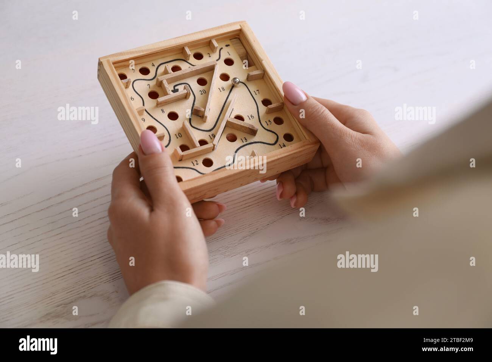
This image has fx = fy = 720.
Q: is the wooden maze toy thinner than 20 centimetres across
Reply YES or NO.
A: YES
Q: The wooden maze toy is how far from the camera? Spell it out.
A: forty-eight centimetres
